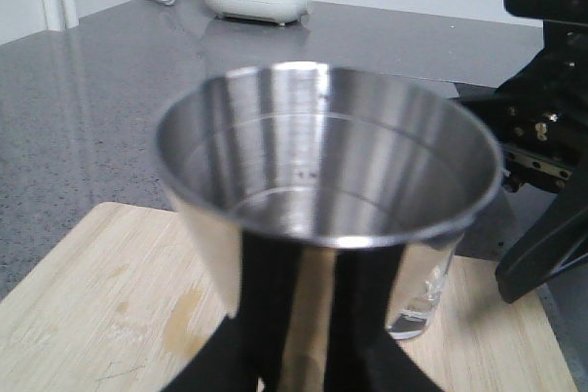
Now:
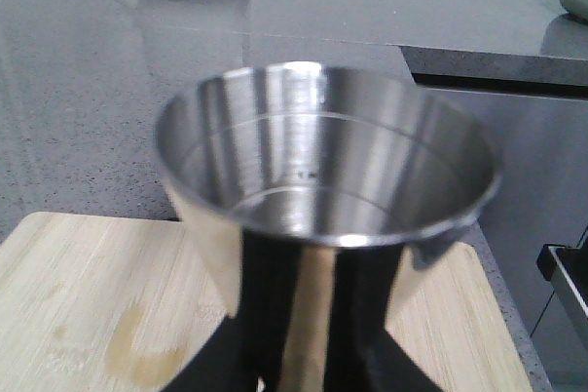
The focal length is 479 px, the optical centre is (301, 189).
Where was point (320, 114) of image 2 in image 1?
moved
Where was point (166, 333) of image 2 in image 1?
[220, 318]
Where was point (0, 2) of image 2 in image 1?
[81, 25]
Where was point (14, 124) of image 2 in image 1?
[89, 128]
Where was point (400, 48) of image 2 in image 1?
[454, 84]
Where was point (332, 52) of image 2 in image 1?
hidden
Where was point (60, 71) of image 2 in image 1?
[132, 87]
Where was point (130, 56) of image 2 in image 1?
[196, 77]
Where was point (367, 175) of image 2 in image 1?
moved
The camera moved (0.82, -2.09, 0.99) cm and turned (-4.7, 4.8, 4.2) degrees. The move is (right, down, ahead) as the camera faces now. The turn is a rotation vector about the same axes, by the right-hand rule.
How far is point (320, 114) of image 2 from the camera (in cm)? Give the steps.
In image 1: it moved, so can't triangulate
Depth by eye ≈ 11.9 cm
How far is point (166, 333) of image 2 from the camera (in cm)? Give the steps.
In image 1: (220, 318)
Lens distortion: small
Corrected for the turn = (220, 318) rotated by (4.7, -4.8, -4.2) degrees = (188, 285)
Shift in y = 285 - 333 = -48 px
Pixels from centre = 285 - 189 = 96 px
Depth = (focal length * move down - pixels from centre * move ahead) / shift = (479 * (-2.09) - 96 * 0.99) / (-48) = (-1001.11 - 95.04) / (-48) = -1096.15 / (-48) = 22.8 cm
